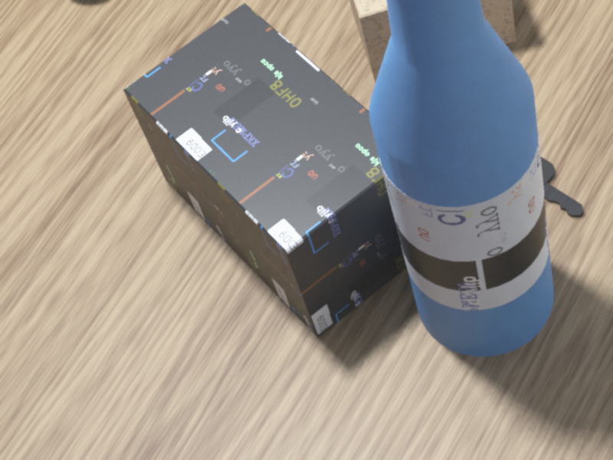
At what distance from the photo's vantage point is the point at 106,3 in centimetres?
78.2

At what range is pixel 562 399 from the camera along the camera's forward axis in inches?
23.75

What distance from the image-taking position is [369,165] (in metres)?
0.598

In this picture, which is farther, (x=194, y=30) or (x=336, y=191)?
(x=194, y=30)

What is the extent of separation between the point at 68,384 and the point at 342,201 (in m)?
0.160

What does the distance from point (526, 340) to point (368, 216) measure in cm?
8.7

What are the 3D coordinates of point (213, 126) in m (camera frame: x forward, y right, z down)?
(0.626, -0.040, -0.045)

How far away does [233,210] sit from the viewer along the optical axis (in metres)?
0.616

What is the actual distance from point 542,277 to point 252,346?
0.135 meters

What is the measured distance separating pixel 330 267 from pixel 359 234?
0.062ft

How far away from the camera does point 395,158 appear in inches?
20.36

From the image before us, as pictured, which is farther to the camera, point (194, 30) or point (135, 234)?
point (194, 30)

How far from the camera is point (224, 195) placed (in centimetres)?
61.1

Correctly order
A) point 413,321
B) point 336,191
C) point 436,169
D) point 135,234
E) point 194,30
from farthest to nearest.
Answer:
point 194,30 → point 135,234 → point 413,321 → point 336,191 → point 436,169

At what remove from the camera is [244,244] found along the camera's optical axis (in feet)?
2.114

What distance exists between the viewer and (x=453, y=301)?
0.586 m

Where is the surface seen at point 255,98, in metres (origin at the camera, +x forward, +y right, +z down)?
(0.630, -0.022, -0.057)
